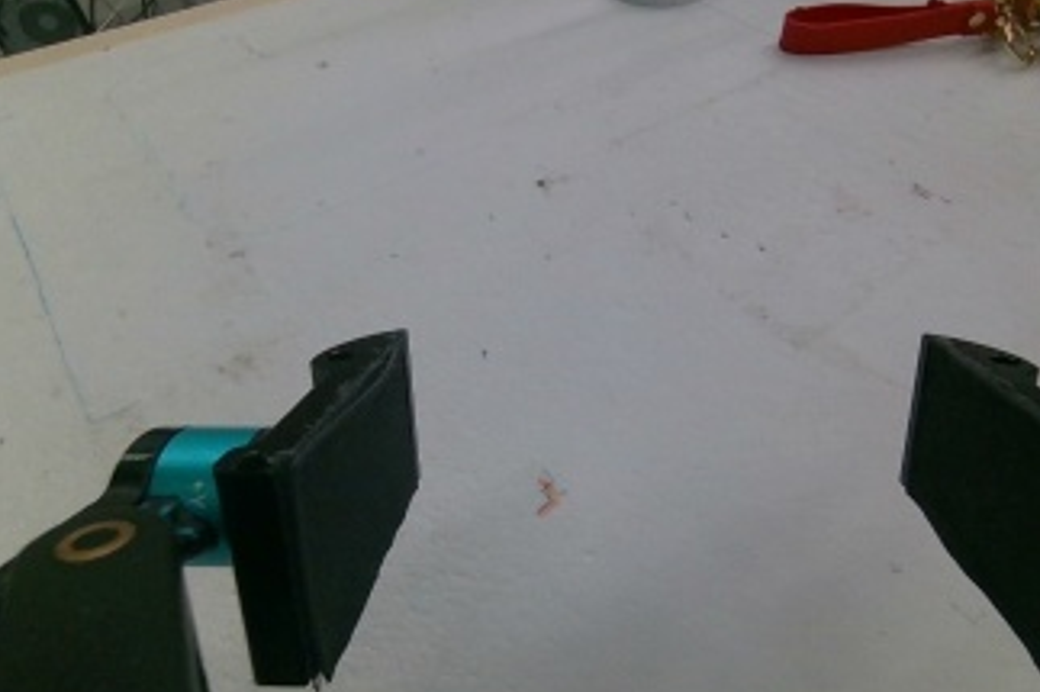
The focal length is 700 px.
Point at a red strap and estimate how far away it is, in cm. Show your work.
Position in the image: (835, 27)
Endpoints: (783, 32), (988, 19)
Span in the image = √((988 - 783)² + (32 - 19)²) = 205 px
Actual span ≈ 10.7 cm
Depth = focal length × actual span / span in the image = 700 × 10.7 / 205 = 36.5 cm
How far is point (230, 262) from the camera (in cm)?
25.2
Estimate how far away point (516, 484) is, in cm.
18.5
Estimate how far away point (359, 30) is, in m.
0.40
